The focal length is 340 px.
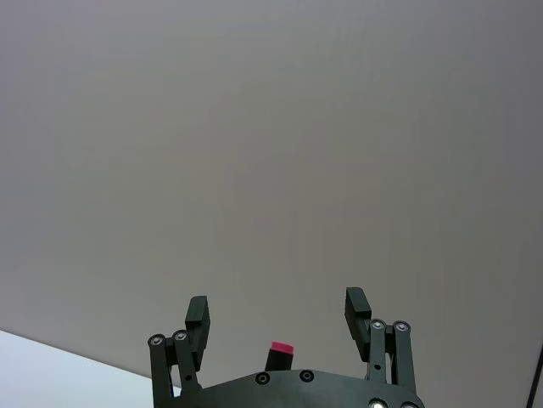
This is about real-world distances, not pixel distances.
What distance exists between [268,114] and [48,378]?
0.363 m

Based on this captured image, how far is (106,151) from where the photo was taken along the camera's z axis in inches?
14.80

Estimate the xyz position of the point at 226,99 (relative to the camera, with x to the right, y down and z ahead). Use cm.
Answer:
(-4.4, -10.7, 33.9)

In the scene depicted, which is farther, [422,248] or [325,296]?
[325,296]

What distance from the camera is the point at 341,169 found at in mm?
319

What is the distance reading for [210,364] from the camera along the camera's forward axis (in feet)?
1.211

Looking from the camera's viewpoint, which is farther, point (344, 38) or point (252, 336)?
point (252, 336)

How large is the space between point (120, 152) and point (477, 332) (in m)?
0.403

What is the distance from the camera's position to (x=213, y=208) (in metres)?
0.353

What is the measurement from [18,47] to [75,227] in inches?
8.69

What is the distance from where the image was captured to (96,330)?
0.400 meters

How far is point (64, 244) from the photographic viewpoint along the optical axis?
0.399 metres

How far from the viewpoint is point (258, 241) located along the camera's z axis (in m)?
0.345

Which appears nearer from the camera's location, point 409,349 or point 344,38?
point 409,349

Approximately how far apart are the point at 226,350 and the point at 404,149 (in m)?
0.277

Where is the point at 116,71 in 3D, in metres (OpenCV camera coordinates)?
(-0.168, -0.146, 0.364)

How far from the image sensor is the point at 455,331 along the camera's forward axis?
0.308 metres

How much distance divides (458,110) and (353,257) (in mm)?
161

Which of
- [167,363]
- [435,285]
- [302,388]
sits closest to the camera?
[302,388]

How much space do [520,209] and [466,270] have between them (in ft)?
0.228

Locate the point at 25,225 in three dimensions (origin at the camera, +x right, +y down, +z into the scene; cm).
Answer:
(-30.1, 2.6, 40.9)

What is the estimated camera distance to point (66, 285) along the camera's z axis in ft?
1.324

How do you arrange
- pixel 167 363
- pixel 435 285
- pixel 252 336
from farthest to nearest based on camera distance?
pixel 252 336
pixel 435 285
pixel 167 363
